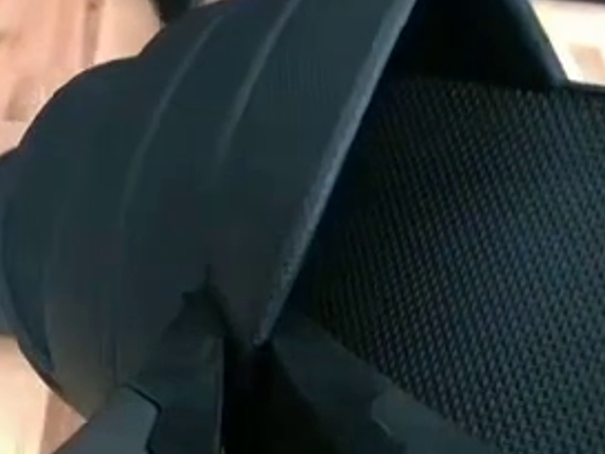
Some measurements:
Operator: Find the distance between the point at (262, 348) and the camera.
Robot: Its depth is about 3.5 inches.
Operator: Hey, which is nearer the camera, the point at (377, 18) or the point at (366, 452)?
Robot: The point at (366, 452).
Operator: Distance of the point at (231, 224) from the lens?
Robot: The depth is 4.1 inches.
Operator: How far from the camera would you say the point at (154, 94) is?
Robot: It's about 5.3 inches away.
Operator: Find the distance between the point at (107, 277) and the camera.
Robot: It's about 4.9 inches away.
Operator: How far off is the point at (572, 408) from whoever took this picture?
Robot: Somewhere near 5.0 inches.
